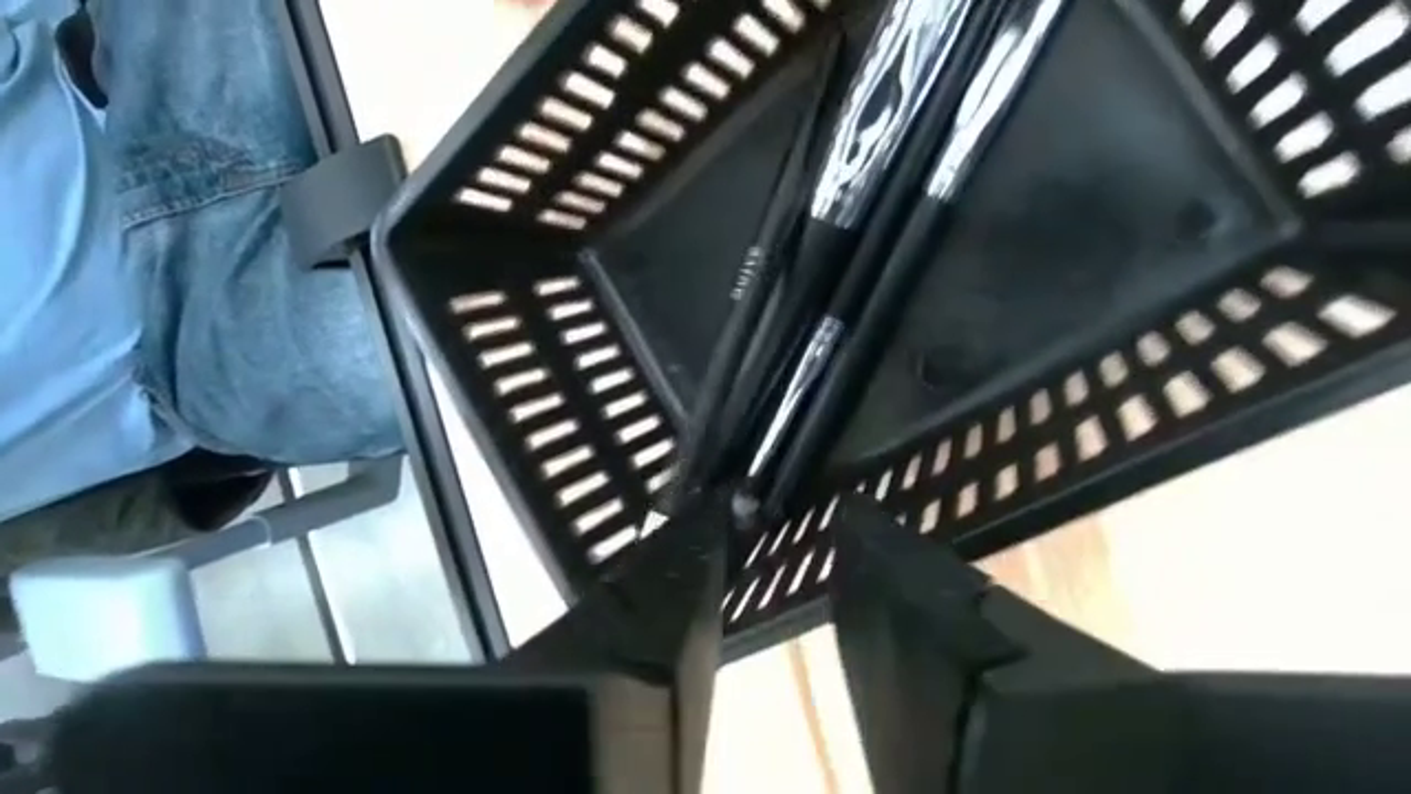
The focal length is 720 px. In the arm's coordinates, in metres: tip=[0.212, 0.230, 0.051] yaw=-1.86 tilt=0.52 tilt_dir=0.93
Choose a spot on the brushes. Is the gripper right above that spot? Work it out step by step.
Brushes: at (849, 290)
Going straight down, the gripper lands at: (878, 442)
Offset right in the picture ≈ -0.006 m
Offset up in the picture ≈ 0.033 m
Picture right, in the arm's axes = (cos(yaw), sin(yaw)) = (cos(-1.86), sin(-1.86)) = (-0.285, -0.958)
Picture up, in the arm's axes = (-sin(yaw), cos(yaw)) = (0.958, -0.285)
Move = offset right × picture right + offset up × picture up = -0.006 × (-0.285, -0.958) + 0.033 × (0.958, -0.285) = (0.033, -0.004) m
New position = tip + move = (0.212, 0.230) + (0.033, -0.004) = (0.245, 0.226) m
Distance to move = √(0.033² + (-0.004)²) = 0.033 m
Lined up (within 0.02 m)? 0.033 ≥ 0.02, so no
